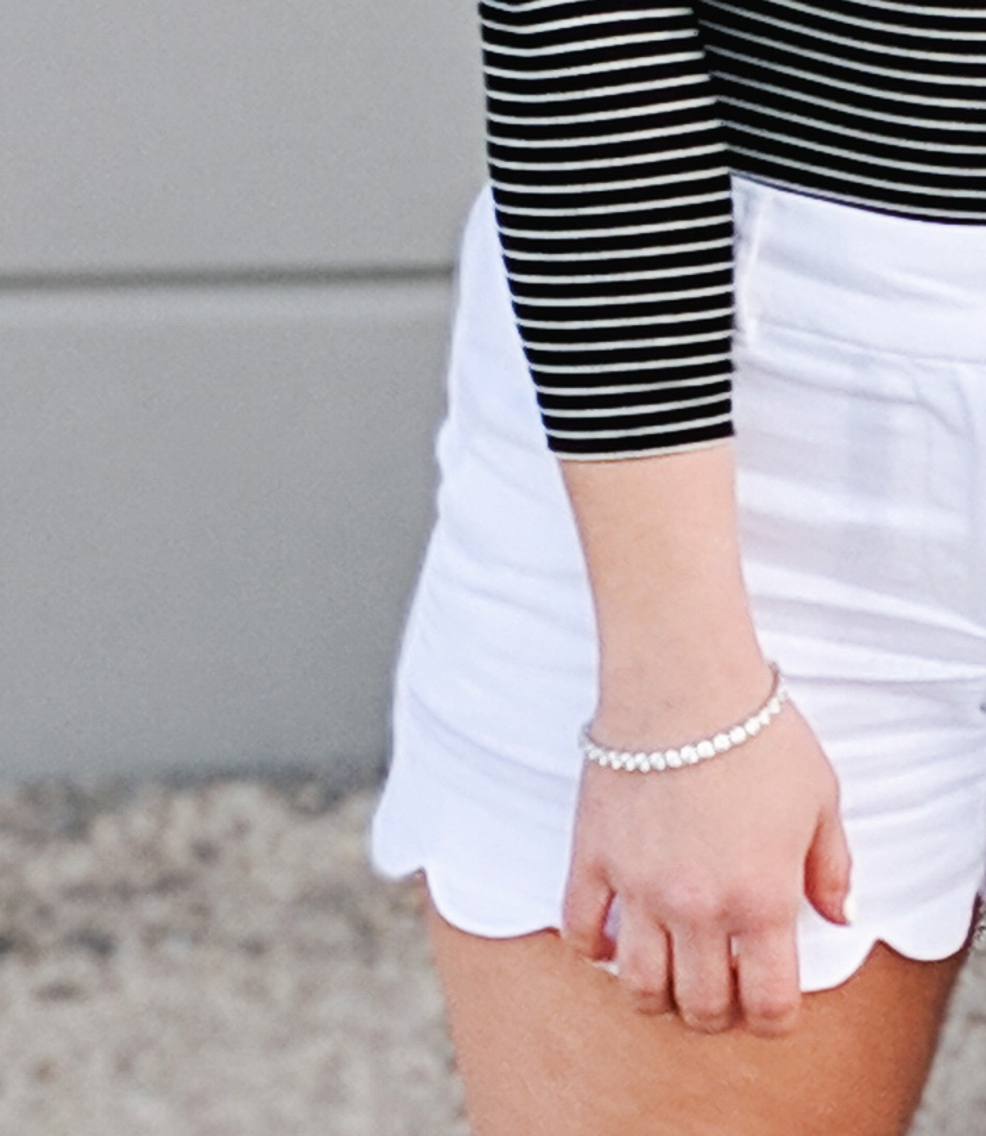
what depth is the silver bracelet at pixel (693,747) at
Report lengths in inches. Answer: 35.5 in
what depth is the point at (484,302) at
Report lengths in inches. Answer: 40.1 in
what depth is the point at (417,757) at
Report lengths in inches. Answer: 42.0 in
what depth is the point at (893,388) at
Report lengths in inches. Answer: 36.5 in
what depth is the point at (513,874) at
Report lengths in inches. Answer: 39.9 in
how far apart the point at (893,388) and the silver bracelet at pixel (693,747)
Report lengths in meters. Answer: 0.133 m
